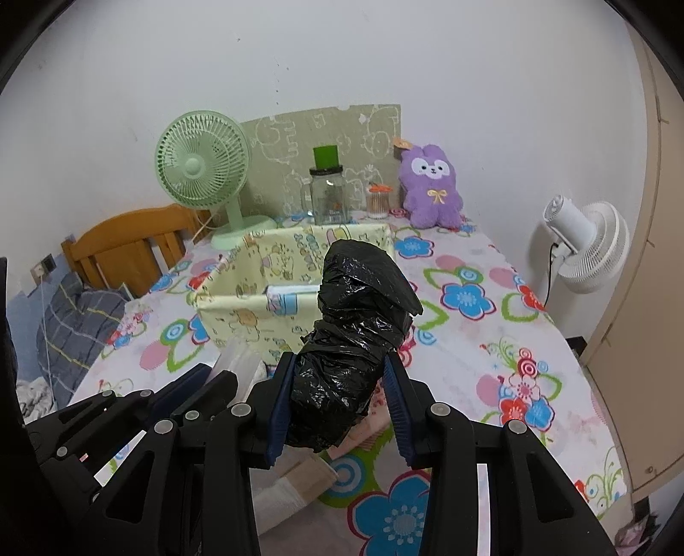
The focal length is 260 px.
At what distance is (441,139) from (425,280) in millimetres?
429

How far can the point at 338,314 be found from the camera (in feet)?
0.401

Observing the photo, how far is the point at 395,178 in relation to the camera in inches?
24.65

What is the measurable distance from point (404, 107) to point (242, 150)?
1.306 ft

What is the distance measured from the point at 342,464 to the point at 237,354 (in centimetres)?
12.4

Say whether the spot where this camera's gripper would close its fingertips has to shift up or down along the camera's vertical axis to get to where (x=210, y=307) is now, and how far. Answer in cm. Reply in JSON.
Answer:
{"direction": "up", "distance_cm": 2.3}

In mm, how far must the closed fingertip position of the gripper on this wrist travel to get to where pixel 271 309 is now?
110

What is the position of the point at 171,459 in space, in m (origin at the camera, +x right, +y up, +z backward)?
(-0.045, -0.045, -0.049)

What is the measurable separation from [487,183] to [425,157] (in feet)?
0.725

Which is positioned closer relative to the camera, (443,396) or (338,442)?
(338,442)

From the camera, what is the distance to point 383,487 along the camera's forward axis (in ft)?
0.537

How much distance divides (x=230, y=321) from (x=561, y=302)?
1191 millimetres

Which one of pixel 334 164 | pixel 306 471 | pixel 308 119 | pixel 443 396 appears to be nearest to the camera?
pixel 306 471

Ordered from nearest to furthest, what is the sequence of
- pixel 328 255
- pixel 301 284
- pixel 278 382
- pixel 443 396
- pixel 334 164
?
pixel 278 382, pixel 328 255, pixel 443 396, pixel 301 284, pixel 334 164

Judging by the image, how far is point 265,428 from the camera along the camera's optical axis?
70 mm

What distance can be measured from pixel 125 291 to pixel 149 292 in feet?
1.968

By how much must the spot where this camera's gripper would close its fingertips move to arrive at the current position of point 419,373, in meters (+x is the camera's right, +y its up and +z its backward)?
(0.080, -0.045, -0.123)

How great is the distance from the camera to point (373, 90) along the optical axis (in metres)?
0.494

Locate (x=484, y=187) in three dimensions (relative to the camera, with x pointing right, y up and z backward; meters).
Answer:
(0.401, 0.294, -0.609)

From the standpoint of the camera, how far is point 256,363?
159 mm

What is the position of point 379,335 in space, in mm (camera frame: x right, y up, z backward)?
(18, -19, -120)

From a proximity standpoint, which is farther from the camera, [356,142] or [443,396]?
[356,142]

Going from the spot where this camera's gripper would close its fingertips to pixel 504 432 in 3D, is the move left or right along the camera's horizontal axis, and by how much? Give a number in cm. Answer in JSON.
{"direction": "right", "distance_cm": 5.0}

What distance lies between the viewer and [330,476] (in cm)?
16.9

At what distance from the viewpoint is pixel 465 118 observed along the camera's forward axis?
0.506 meters

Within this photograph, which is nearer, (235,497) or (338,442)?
(235,497)

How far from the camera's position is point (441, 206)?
0.513 metres
